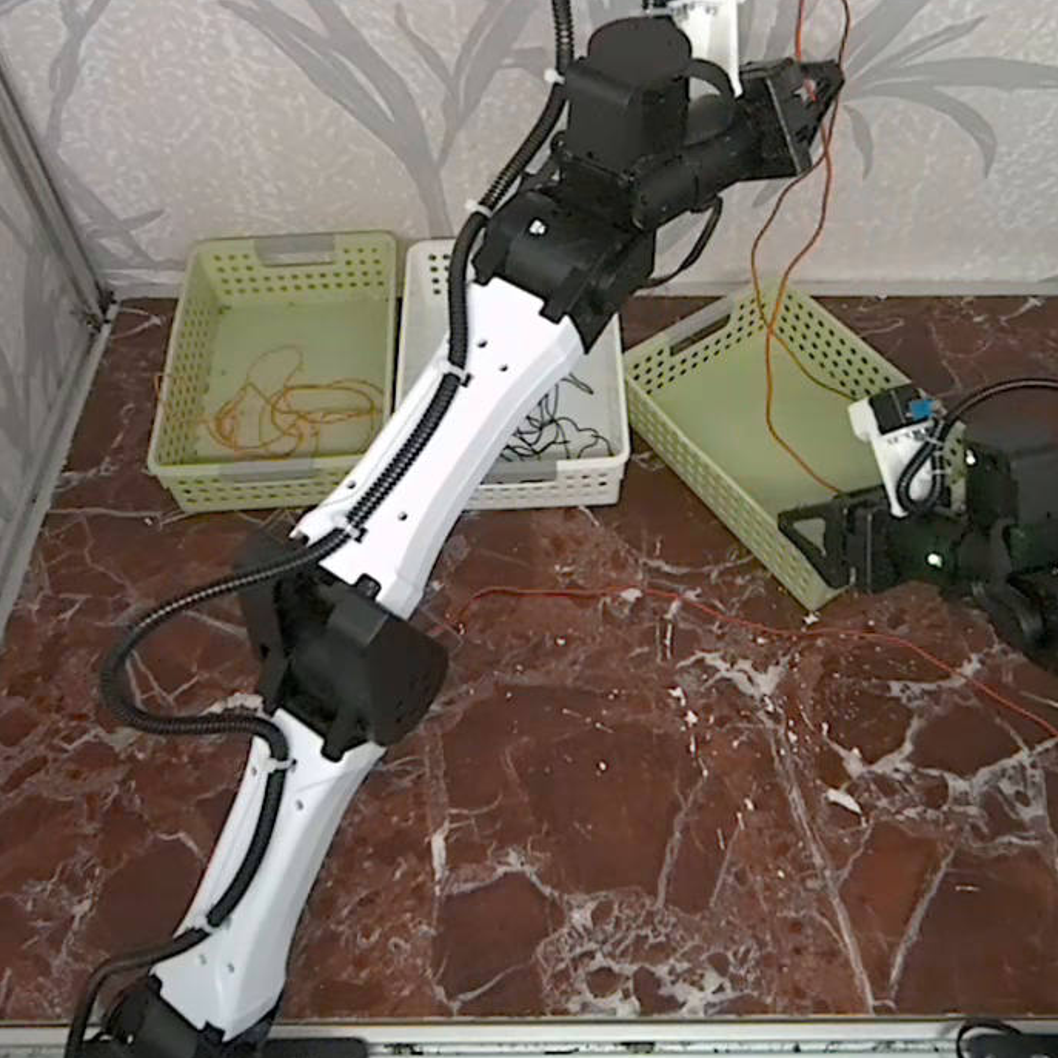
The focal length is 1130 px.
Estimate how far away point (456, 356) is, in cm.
59.8
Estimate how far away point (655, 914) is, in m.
0.833
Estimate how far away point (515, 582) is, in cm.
101.0
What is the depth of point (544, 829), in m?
0.869
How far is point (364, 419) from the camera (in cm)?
110.6
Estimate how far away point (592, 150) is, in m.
0.617
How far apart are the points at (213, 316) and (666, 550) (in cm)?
54.4
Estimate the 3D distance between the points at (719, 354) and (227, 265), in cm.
52.1
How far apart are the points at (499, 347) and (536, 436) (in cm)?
50.6
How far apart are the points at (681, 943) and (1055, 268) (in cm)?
84.1
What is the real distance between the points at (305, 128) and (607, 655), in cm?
58.8
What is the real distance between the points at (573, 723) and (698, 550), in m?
0.199
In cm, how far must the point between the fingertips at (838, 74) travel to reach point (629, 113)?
22.8
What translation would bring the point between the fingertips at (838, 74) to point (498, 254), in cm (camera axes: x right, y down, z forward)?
-21.6, 13.5, -12.9
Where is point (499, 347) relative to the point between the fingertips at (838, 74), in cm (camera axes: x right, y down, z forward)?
-21.4, 18.7, -15.2
